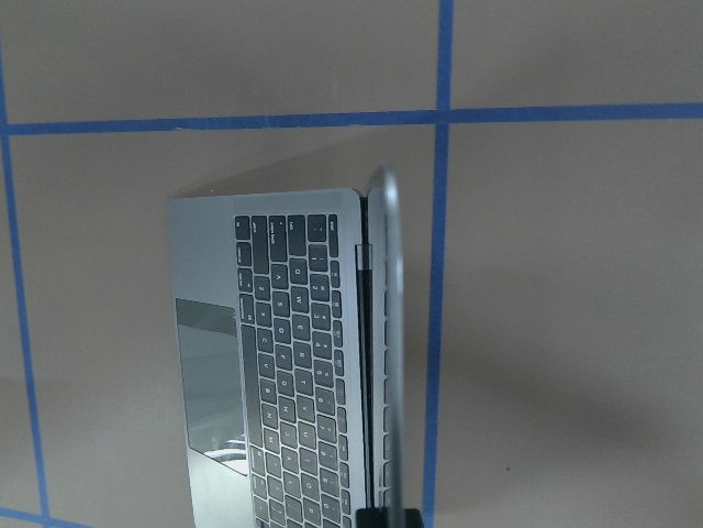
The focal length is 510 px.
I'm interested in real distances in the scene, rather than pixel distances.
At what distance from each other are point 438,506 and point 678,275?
24.9 cm

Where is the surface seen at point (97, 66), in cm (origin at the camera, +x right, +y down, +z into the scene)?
(-21.7, -17.0, 43.3)

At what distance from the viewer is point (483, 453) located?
39.5cm

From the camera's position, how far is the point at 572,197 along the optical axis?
35.3 centimetres

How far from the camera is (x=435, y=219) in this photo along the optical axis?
0.377 metres

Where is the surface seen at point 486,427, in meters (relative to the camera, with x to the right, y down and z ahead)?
(0.103, 0.124, 0.391)

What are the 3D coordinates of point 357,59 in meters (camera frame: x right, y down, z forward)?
(0.004, -0.152, 0.377)

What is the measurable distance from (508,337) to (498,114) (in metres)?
0.160

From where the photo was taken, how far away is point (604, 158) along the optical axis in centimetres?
34.5

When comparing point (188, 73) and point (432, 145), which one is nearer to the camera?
point (432, 145)

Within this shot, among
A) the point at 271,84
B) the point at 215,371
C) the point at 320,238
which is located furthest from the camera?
the point at 215,371

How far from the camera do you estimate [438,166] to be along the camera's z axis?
37.3 centimetres

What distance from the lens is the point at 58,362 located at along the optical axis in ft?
1.616

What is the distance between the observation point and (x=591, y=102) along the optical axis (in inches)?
13.46

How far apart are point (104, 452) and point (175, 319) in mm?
164

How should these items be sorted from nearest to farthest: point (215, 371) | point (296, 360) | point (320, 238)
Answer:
1. point (320, 238)
2. point (296, 360)
3. point (215, 371)

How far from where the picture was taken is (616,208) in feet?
1.139

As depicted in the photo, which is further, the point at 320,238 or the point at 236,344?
the point at 236,344

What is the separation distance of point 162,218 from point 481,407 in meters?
0.306

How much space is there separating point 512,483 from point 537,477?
0.019m

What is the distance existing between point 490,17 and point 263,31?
0.554 ft

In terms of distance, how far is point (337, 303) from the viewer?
0.336m

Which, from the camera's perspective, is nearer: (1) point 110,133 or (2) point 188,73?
(2) point 188,73
